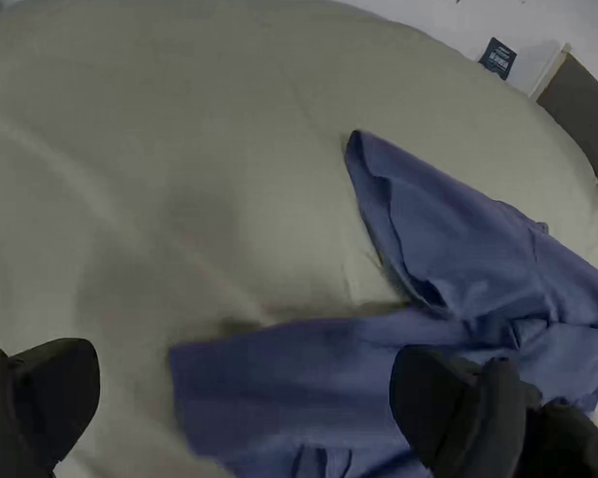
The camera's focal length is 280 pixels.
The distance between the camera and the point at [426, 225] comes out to 213 millimeters.
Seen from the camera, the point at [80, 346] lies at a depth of 64 millimeters.
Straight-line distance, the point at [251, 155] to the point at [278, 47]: 226 millimeters.
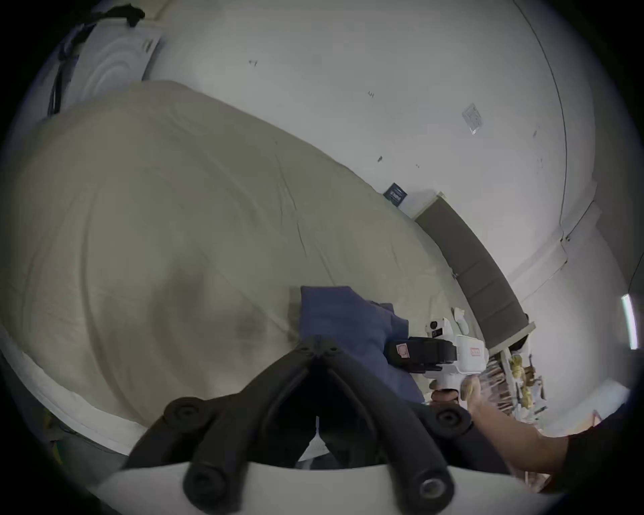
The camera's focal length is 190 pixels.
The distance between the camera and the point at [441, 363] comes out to 212 millimeters.
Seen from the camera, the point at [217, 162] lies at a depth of 318 millimeters.
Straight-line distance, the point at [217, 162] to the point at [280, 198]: 157 millimeters.
